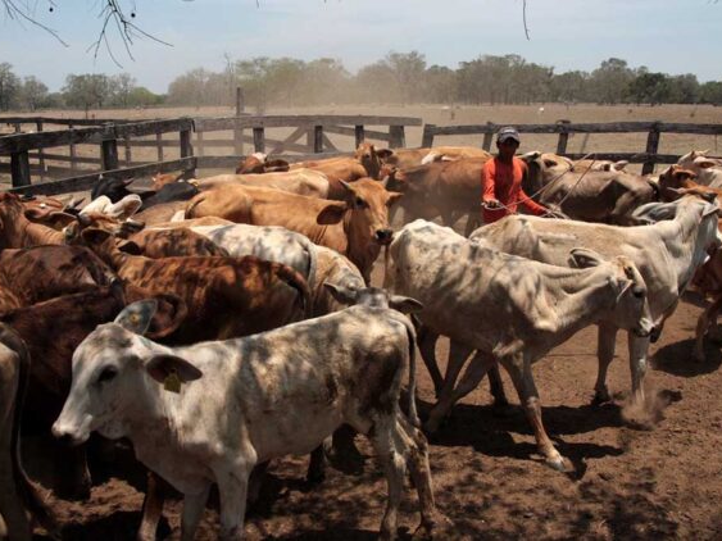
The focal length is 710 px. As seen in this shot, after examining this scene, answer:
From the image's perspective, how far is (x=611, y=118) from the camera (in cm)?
4537

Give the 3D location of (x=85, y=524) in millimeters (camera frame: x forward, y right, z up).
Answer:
(4648, -1826, -1686)

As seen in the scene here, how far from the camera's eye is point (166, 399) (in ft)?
12.3

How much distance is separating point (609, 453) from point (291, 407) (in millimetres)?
3144

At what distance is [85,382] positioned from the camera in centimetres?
339

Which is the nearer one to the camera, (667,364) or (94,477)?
(94,477)

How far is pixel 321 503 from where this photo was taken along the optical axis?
501 cm

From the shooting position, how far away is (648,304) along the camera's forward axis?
6738mm

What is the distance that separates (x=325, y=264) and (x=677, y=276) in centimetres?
378

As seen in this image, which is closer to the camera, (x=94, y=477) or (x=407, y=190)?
(x=94, y=477)

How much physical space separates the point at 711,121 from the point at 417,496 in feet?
138

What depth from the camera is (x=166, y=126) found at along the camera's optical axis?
39.2 ft

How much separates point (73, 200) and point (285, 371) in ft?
18.4

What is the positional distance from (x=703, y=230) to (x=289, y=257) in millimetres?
4626

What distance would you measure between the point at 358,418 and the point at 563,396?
3558 millimetres

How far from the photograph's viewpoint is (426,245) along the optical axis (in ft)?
20.7

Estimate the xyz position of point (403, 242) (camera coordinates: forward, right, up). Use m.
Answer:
(6.48, 0.38, 0.25)

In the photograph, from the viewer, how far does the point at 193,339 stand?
17.1 feet

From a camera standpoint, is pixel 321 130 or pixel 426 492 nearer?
pixel 426 492

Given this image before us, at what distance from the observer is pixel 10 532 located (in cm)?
395

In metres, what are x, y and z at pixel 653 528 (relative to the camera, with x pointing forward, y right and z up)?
(4.77, 1.93, -1.71)

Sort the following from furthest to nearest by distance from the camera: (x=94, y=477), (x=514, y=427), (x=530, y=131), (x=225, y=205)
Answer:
(x=530, y=131) → (x=225, y=205) → (x=514, y=427) → (x=94, y=477)

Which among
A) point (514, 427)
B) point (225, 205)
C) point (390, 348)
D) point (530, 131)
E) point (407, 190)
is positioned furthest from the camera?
point (530, 131)
